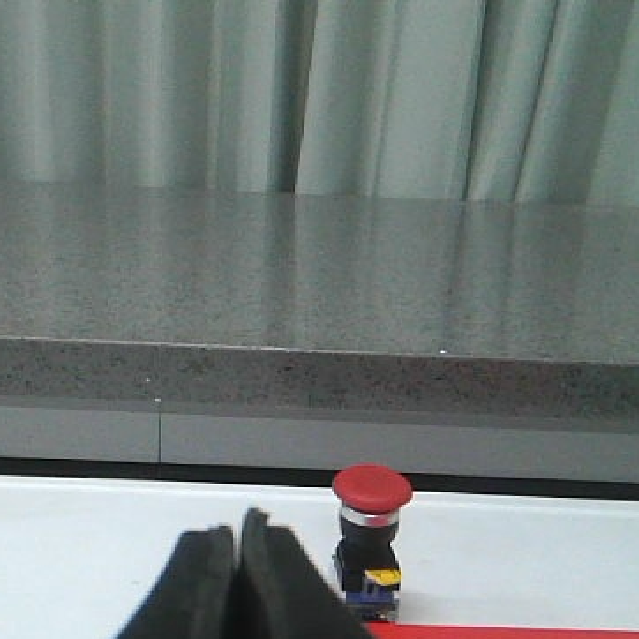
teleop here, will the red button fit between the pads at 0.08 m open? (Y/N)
Y
